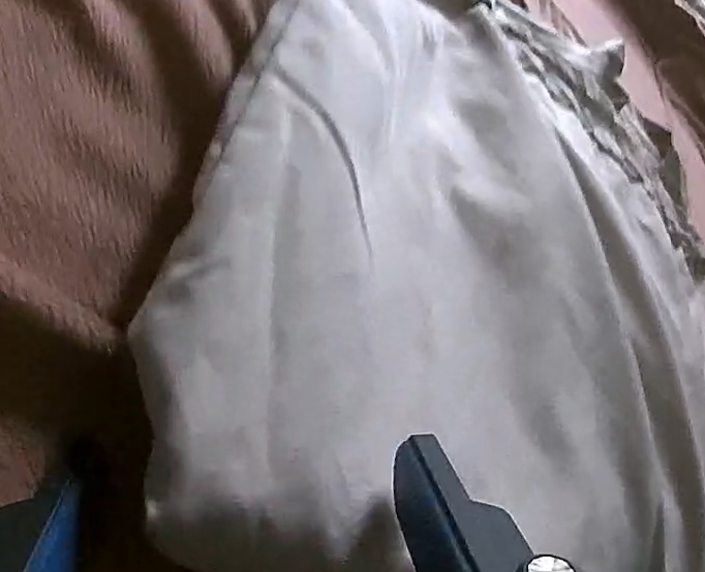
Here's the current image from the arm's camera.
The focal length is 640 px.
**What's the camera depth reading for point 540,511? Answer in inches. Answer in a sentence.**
It's about 6.7 in away.

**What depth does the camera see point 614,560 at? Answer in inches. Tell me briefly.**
7.3 in.

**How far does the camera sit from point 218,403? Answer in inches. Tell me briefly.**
Somewhere near 4.1 in.

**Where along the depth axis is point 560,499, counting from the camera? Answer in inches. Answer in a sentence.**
The camera is 7.0 in from point 560,499.

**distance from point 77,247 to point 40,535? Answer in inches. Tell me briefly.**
About 2.5 in apart.

